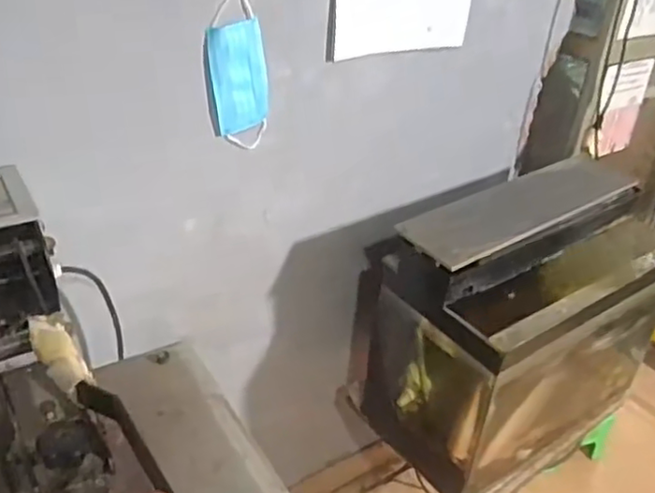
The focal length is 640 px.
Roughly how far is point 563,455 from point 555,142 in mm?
759

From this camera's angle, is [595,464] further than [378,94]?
Yes

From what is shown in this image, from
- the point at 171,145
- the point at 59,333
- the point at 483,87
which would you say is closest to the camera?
the point at 59,333

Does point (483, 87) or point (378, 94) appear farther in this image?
point (483, 87)

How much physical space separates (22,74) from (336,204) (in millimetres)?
643

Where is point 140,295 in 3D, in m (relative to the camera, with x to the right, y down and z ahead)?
(-0.317, 0.084, 1.091)

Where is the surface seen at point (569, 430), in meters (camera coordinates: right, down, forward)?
(0.529, 0.402, 1.379)

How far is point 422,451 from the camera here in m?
1.311

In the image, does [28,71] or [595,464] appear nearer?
[28,71]

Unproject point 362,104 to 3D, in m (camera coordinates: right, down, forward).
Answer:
(0.069, -0.277, 1.243)

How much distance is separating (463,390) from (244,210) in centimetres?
52.2

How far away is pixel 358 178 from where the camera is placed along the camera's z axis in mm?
1342

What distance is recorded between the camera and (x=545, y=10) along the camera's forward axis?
139.6 centimetres

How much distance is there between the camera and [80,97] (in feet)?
2.962

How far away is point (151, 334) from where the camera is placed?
112.0cm

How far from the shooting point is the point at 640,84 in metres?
1.567

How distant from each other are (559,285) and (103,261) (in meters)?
1.106

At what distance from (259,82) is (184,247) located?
314 mm

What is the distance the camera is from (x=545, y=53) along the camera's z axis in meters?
1.479

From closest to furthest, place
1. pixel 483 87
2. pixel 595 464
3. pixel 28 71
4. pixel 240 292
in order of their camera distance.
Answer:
pixel 28 71 < pixel 240 292 < pixel 483 87 < pixel 595 464

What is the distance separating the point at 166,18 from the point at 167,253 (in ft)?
1.270

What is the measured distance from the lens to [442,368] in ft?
3.939

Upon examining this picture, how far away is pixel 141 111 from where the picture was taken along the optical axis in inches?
38.21
